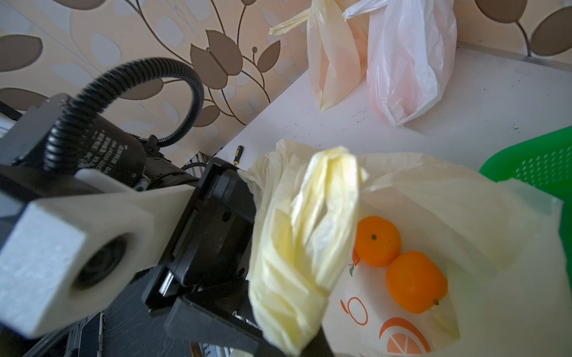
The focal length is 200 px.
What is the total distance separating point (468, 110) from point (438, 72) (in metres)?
0.109

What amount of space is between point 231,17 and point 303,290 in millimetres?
711

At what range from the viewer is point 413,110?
37.4cm

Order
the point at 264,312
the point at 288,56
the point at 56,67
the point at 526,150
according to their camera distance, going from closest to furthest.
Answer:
the point at 264,312, the point at 526,150, the point at 56,67, the point at 288,56

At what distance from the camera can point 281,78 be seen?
75.5 cm

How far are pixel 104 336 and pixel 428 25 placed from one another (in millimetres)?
1016

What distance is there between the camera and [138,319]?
1.748 ft

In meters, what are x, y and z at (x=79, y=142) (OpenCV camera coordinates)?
(-0.073, -0.010, 0.069)

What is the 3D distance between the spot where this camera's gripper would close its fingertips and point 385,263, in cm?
24.7

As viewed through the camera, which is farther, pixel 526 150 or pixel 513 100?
pixel 513 100

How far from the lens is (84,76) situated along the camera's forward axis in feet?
1.684

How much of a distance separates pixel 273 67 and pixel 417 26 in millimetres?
493

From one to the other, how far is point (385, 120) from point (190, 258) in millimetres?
467

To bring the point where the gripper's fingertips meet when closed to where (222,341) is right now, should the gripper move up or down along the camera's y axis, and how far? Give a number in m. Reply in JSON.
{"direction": "down", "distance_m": 0.022}

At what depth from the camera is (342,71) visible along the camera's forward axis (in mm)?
500

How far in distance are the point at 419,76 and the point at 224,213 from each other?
39.1 centimetres

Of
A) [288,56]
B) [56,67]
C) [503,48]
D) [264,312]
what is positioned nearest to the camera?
[264,312]

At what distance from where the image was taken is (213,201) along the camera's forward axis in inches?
4.99

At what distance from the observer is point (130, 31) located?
19.76 inches

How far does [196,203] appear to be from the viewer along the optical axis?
12.7cm

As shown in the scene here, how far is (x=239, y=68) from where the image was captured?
26.38 inches

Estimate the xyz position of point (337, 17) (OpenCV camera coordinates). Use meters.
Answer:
(0.102, -0.319, 0.435)

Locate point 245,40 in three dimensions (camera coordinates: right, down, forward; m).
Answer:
(-0.142, -0.394, 0.630)

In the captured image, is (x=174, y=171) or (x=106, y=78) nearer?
(x=106, y=78)

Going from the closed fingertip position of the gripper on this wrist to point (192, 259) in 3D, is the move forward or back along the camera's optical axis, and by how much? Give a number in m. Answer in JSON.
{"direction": "forward", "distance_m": 0.022}

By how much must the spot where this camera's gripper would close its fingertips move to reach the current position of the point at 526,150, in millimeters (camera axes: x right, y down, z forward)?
(292, -79, 152)
